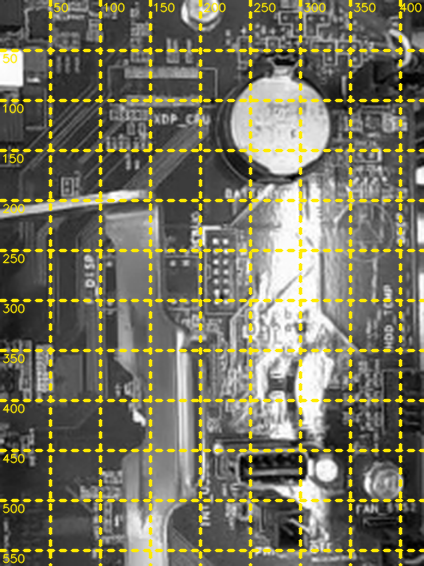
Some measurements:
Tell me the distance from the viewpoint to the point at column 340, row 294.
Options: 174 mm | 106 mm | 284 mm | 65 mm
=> 174 mm
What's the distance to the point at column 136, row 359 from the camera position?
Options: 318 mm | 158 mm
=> 158 mm
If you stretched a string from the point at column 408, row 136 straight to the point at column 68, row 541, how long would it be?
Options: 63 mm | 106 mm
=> 106 mm
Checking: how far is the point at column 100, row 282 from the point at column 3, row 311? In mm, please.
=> 20 mm.
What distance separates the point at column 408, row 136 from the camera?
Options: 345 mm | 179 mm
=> 179 mm
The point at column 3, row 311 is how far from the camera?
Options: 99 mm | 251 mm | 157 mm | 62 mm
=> 157 mm
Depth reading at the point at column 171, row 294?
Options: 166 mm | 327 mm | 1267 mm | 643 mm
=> 166 mm
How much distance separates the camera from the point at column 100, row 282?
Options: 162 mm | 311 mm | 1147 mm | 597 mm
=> 162 mm
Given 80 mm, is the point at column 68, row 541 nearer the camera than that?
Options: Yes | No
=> No
